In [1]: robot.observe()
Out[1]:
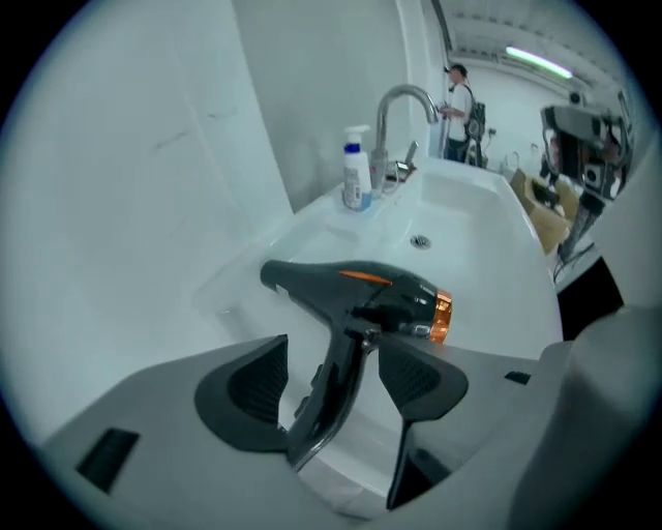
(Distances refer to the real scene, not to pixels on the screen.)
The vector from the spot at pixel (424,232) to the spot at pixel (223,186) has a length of 532 millimeters.
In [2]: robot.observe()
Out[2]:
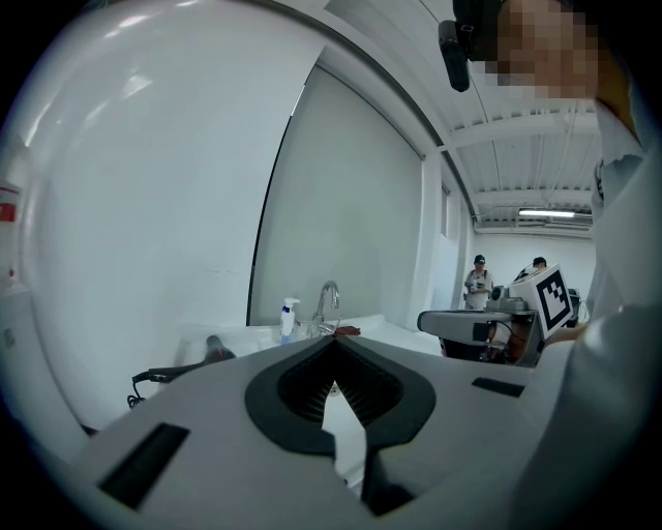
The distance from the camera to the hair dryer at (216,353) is 281 millimeters.
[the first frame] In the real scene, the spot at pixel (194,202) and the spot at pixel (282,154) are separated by 302 millimeters, point to point.
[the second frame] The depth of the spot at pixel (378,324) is 891 millimeters.
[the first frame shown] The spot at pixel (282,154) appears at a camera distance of 363 millimeters.
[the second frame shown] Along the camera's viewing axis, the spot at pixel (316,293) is 843 millimeters out.
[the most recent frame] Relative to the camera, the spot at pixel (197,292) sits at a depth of 411 millimeters.
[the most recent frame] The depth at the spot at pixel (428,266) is 1485 millimeters.
